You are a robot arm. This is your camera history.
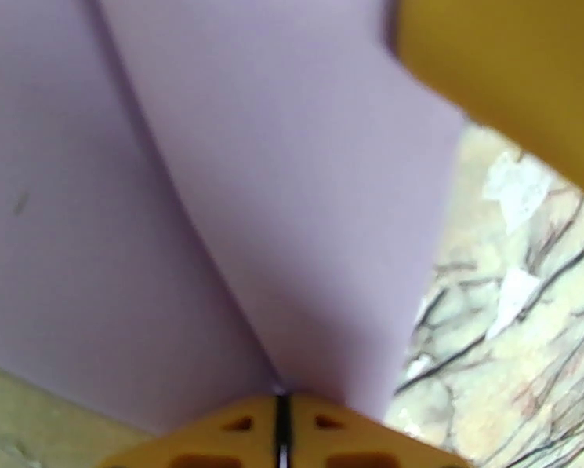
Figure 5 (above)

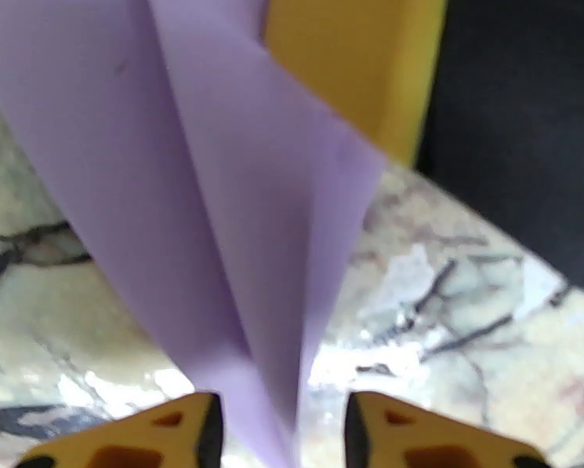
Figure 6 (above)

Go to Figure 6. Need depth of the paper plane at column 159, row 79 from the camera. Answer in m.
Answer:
About 0.101 m.
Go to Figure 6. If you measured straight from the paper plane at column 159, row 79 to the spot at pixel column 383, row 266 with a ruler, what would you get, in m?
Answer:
About 0.067 m.
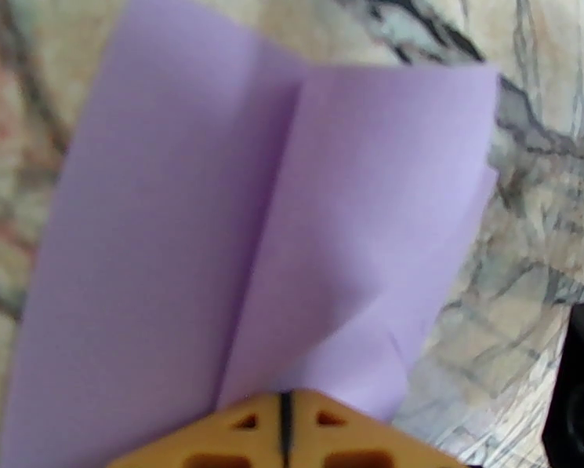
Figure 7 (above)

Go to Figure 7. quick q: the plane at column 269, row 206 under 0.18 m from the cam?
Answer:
Yep.
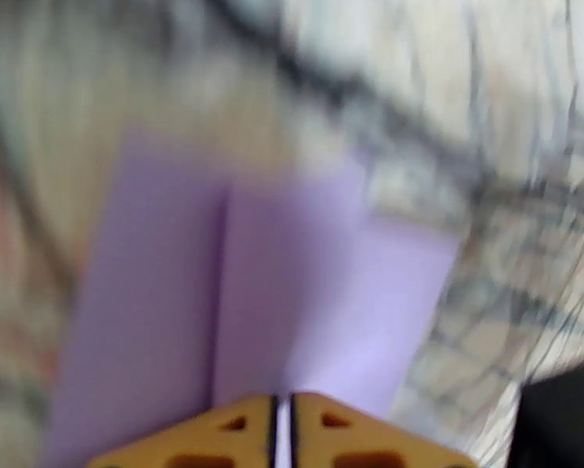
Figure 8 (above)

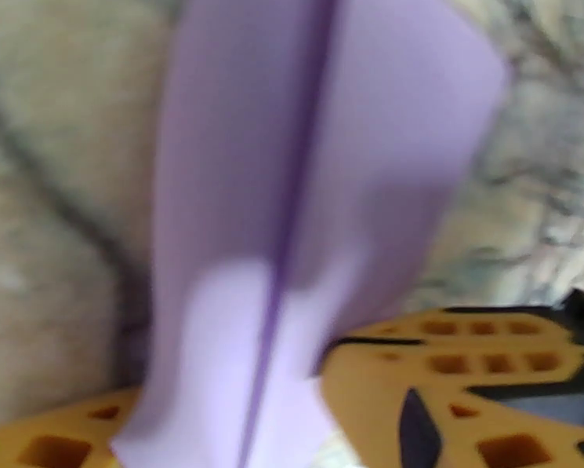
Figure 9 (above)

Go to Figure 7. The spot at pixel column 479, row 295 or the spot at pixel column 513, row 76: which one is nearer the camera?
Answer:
The spot at pixel column 513, row 76.
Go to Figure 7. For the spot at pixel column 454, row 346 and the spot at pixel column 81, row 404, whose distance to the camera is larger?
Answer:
The spot at pixel column 454, row 346.
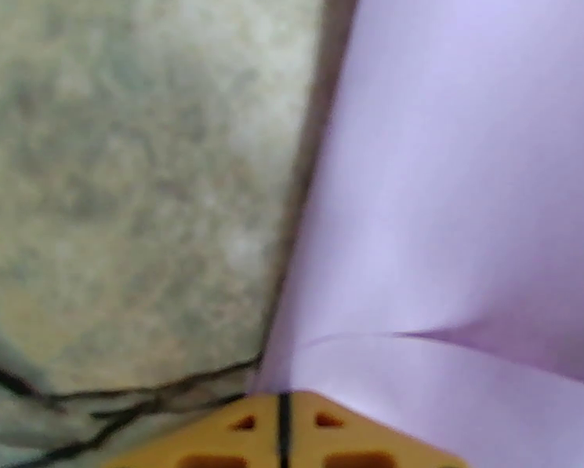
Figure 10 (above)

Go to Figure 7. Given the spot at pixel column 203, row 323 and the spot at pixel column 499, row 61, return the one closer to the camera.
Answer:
The spot at pixel column 203, row 323.
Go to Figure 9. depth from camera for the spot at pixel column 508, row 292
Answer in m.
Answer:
About 0.213 m.
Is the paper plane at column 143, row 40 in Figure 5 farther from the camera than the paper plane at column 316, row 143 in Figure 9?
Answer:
Nope.
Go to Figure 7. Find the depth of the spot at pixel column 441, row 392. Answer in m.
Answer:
About 0.158 m.
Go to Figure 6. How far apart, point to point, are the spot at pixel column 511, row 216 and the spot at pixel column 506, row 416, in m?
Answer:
About 0.116 m.
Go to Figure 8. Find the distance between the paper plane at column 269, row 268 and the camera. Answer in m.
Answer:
About 0.081 m.
